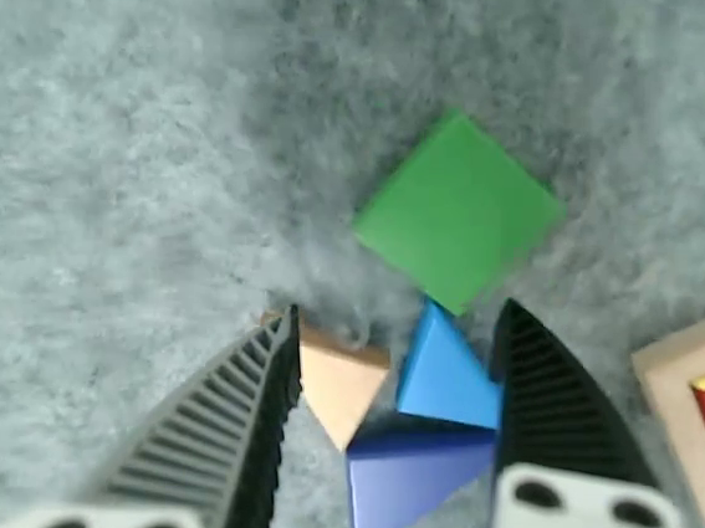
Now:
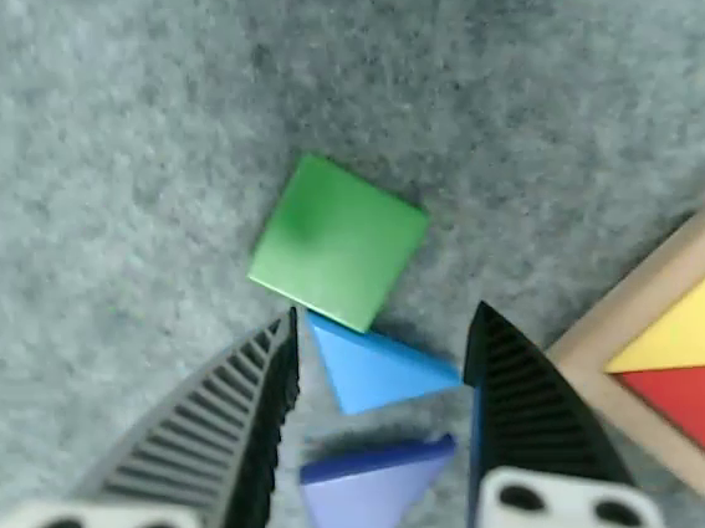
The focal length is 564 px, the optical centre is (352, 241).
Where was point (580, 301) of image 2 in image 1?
[675, 312]
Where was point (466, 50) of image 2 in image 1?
[652, 27]
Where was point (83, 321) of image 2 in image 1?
[145, 250]
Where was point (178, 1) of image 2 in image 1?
out of view
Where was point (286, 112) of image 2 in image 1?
[440, 57]
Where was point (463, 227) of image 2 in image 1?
[587, 216]
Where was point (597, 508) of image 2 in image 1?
on the gripper
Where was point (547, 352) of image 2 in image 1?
[630, 355]
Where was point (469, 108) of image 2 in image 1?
[635, 91]
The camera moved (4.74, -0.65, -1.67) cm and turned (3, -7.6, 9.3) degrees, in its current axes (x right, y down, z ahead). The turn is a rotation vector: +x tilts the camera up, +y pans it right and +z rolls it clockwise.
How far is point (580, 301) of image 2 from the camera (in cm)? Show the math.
Match in image 1: (675, 312)
Lens distortion: small
Corrected for the turn = (675, 312) rotated by (-3, 7.6, -9.3) degrees = (796, 285)
Disparity in x = 796 − 580 = 216 px
Pixels from centre = 796 − 352 = 444 px
Depth = (focal length × move right − pixels from centre × move ahead) / disparity = (564 × 4.74 − 444 × (-1.67)) / 216 = (2673.36 − (-741.48)) / 216 = 3414.84 / 216 = 15.8 cm
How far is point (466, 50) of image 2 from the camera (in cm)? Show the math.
Match in image 1: (652, 27)
Lens distortion: small
Corrected for the turn = (652, 27) rotated by (-3, 7.6, -9.3) degrees = (708, -10)
Disparity in x = 708 − 466 = 242 px
Pixels from centre = 708 − 352 = 356 px
Depth = (focal length × move right − pixels from centre × move ahead) / disparity = (564 × 4.74 − 356 × (-1.67)) / 242 = (2673.36 − (-594.52)) / 242 = 3267.88 / 242 = 13.5 cm
